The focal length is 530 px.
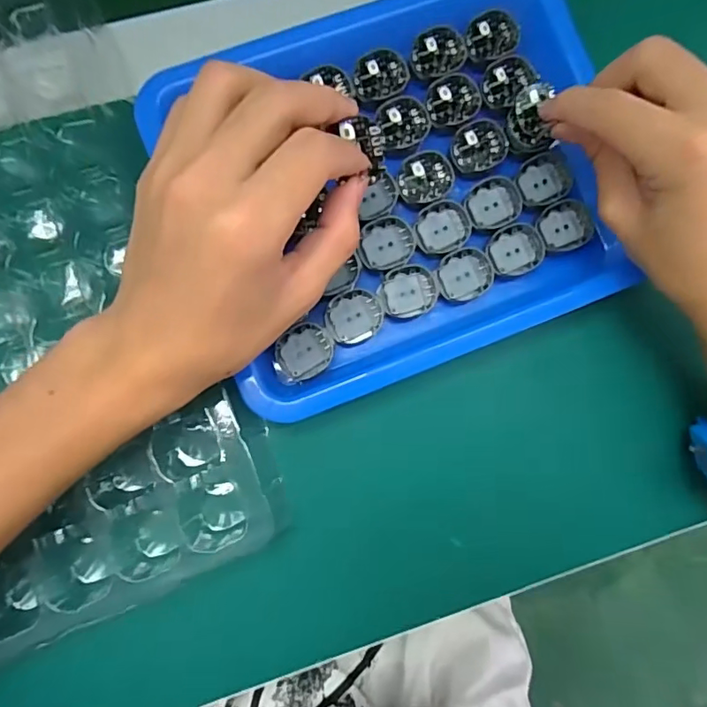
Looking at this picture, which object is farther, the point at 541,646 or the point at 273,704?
the point at 541,646

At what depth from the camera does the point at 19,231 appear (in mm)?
259

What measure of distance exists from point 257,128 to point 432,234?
0.12 metres

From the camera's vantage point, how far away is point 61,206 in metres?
0.26

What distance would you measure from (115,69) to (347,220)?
0.571ft

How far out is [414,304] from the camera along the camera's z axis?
26.4 cm

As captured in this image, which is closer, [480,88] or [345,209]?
[345,209]

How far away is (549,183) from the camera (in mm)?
274

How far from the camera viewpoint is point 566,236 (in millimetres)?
273

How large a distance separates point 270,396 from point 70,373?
0.08 meters

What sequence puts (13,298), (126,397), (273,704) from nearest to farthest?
1. (126,397)
2. (13,298)
3. (273,704)

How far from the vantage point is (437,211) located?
267 mm

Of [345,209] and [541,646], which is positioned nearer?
[345,209]

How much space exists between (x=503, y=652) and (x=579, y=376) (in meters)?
0.21

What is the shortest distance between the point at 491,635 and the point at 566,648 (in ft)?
2.66

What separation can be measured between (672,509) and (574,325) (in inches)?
4.19

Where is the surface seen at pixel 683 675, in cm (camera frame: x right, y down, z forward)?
(54.9, 53.5, 87.6)

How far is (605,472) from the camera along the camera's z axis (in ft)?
0.93

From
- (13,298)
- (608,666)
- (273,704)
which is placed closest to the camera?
(13,298)

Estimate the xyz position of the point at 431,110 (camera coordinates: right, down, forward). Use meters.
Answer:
(0.040, -0.124, 0.269)

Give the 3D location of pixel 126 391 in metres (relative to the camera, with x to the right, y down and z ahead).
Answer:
(-0.083, 0.014, 0.192)

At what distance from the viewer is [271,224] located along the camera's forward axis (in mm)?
170

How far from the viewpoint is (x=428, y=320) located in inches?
10.62
